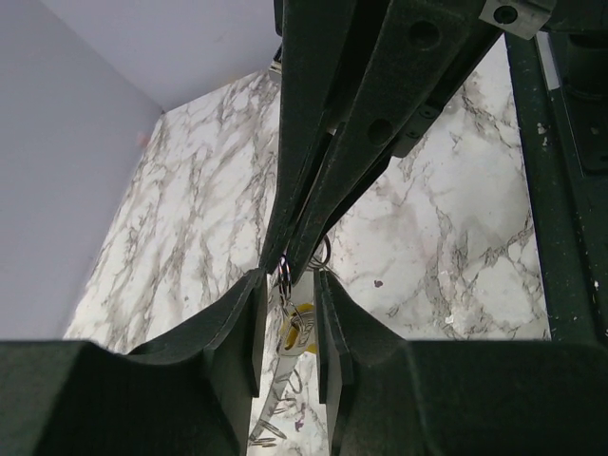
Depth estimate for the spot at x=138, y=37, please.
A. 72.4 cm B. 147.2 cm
A
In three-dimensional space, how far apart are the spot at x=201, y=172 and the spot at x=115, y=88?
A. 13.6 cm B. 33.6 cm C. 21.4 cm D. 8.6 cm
B
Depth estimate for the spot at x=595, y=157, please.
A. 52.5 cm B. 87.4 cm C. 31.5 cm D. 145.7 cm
C
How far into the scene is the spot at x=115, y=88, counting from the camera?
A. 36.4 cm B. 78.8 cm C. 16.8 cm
B
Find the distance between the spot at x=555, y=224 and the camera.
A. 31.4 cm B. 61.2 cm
A
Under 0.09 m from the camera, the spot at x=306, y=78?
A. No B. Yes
A
